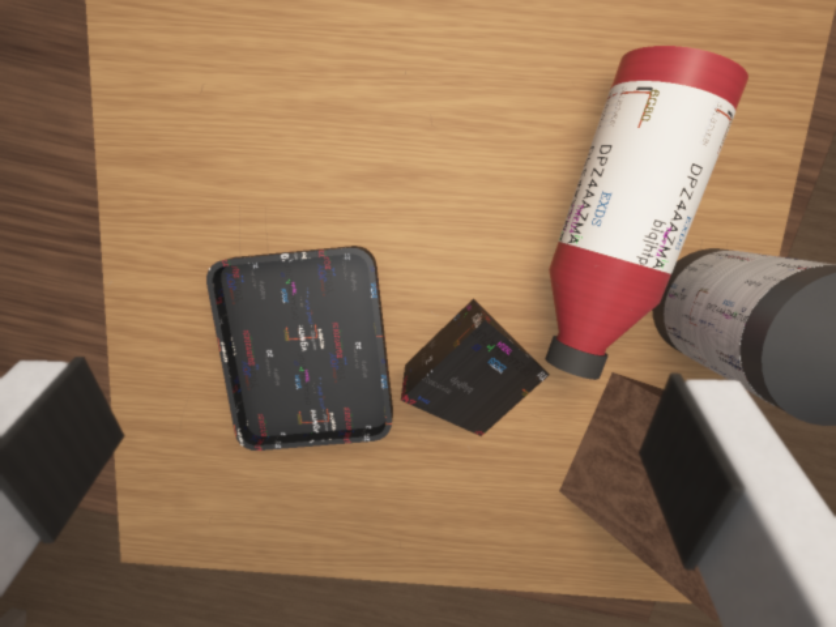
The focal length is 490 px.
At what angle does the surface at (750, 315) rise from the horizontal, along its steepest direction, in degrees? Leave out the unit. 89
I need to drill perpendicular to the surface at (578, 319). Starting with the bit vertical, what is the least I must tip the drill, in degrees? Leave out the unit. 45
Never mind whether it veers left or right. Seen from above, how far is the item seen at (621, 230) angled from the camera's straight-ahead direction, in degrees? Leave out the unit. 12
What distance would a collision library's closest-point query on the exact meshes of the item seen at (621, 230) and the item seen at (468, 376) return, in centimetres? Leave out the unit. 0.8
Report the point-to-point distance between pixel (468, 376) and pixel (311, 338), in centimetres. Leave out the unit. 9.8
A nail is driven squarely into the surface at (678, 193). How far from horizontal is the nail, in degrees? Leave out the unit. 74
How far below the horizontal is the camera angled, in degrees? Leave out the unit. 78
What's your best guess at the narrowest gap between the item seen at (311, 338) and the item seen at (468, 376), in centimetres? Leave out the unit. 1.0
